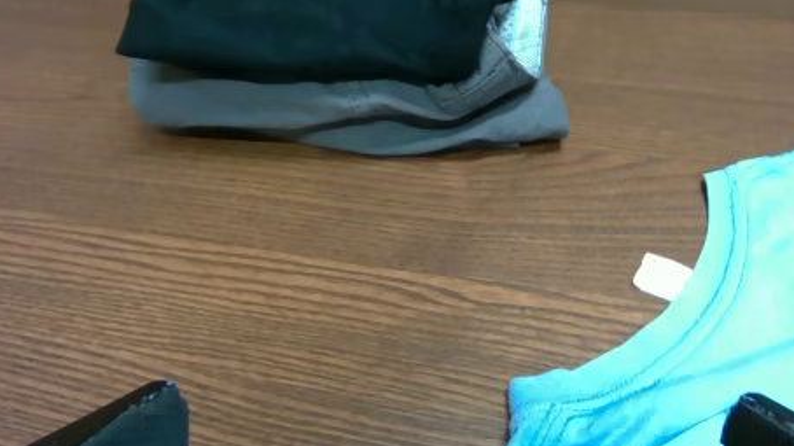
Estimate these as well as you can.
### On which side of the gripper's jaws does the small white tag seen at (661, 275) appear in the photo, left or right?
right

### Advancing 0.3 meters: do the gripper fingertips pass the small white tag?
Yes

